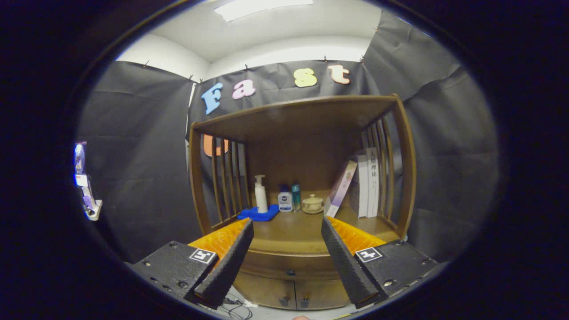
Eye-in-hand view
Next: the spot at (351,236) or the spot at (322,109), which is closer to the camera?
The spot at (351,236).
How far is the spot at (322,109) to the spot at (351,236)?
Approx. 323 mm.
What's the depth of the spot at (383,173) in this frame?
Approx. 378 mm.
Please tell me the depth of the spot at (287,177) as seen from the camera.
Approx. 653 mm.
Distance to the spot at (182,170) exceeds distance to the spot at (294,178) by how much?
Approx. 319 mm.
Estimate how far from the lens the spot at (248,112) is.
Approx. 321 mm.
What's the length of the vector from the spot at (182,170) to the spot at (383,173)?
Approx. 1331 mm.
